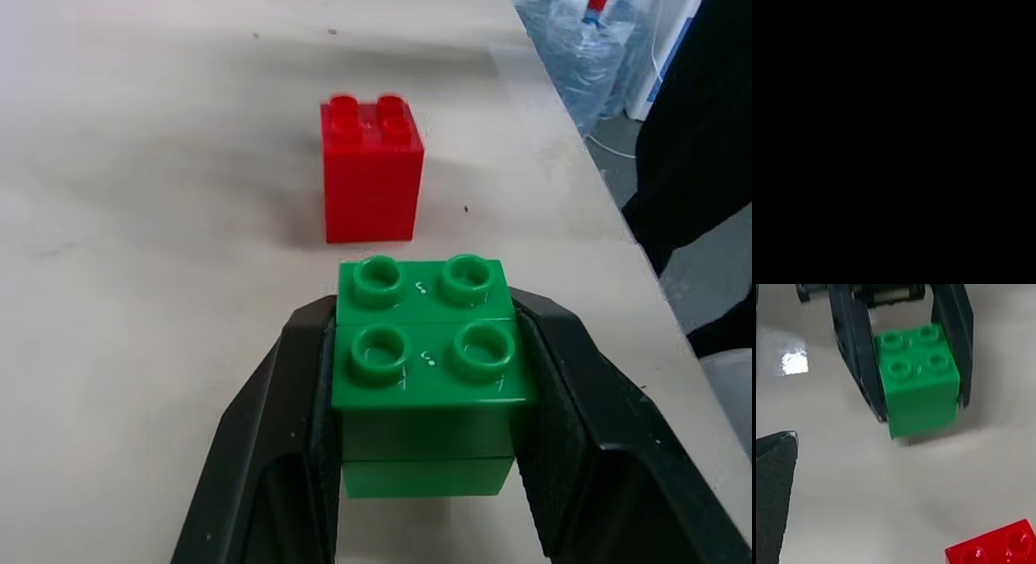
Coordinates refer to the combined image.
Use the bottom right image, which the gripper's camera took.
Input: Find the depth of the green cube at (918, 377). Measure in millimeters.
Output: I'd estimate 169 millimeters.
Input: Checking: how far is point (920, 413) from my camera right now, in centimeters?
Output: Roughly 18.0 centimeters.
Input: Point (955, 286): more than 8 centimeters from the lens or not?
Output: yes
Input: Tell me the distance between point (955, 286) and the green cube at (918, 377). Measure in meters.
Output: About 0.049 meters.
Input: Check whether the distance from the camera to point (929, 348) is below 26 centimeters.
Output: yes
